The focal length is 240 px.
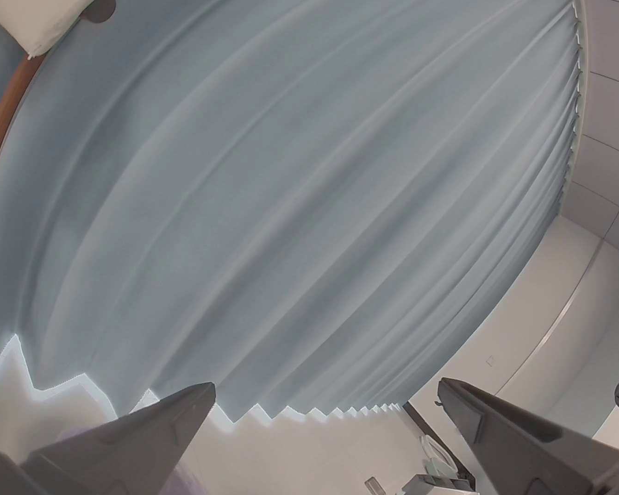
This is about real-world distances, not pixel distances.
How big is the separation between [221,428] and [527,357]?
249.7cm

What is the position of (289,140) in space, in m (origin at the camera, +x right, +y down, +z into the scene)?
(-0.033, -0.172, 0.372)

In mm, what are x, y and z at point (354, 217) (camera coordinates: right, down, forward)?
(92, -62, 486)

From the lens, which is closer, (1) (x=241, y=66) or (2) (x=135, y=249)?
(1) (x=241, y=66)

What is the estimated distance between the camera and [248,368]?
0.650m

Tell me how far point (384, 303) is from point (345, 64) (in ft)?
2.200

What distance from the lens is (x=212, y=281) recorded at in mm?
373

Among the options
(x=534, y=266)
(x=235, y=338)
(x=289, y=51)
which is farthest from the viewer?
(x=534, y=266)

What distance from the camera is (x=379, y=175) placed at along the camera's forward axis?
0.483 metres

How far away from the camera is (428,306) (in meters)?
0.965

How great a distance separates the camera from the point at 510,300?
6.029ft

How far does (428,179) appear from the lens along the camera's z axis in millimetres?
606

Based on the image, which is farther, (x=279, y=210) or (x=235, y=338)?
(x=235, y=338)

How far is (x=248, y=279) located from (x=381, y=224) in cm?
36.4

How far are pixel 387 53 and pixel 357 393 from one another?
1.366m

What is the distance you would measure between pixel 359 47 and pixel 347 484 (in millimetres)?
1395

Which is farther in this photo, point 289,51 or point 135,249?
point 135,249

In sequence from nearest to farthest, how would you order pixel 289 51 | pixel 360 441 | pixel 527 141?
pixel 289 51, pixel 527 141, pixel 360 441

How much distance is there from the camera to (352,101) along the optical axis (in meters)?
0.367

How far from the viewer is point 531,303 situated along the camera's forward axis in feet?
5.616

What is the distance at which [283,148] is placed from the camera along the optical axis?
372mm

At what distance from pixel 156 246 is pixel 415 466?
187.0 centimetres

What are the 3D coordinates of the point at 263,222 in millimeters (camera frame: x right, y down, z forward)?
(-72, -39, 371)
